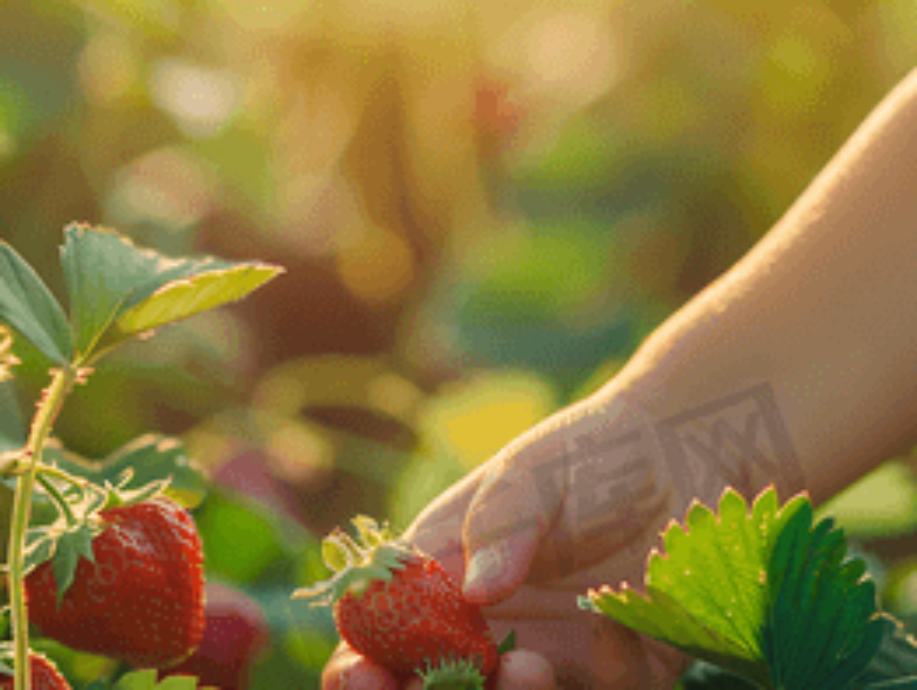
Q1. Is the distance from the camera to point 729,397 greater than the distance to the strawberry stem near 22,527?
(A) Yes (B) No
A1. (A)

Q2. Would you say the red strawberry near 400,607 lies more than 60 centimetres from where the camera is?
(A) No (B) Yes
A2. (A)

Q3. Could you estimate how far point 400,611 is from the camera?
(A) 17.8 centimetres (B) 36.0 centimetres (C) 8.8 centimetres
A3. (B)

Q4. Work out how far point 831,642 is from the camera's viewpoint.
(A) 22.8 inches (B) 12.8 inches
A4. (B)

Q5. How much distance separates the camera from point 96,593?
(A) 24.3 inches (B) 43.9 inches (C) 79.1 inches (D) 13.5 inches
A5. (D)

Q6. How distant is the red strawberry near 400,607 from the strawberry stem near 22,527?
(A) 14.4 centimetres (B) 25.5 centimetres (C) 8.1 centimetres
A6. (C)

